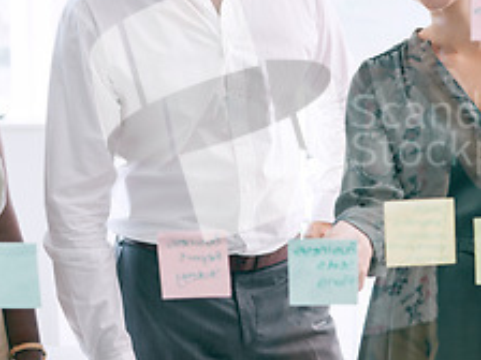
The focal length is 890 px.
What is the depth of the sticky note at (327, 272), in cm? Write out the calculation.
Endpoints: (287, 272), (359, 272)
Real size ≈ 11.9 cm
Apparent size = 359 - 287 = 72 px
Depth = focal length * real size / apparent size = 890 * 11.9 / 72 = 147.1 cm
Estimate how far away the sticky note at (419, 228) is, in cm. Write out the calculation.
Endpoints: (384, 233), (455, 233)
Real size ≈ 11.8 cm
Apparent size = 455 - 384 = 71 px
Depth = focal length * real size / apparent size = 890 * 11.8 / 71 = 147.9 cm
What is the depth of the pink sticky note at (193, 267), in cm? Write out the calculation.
Endpoints: (158, 267), (230, 267)
Real size ≈ 11.9 cm
Apparent size = 230 - 158 = 72 px
Depth = focal length * real size / apparent size = 890 * 11.9 / 72 = 147.1 cm
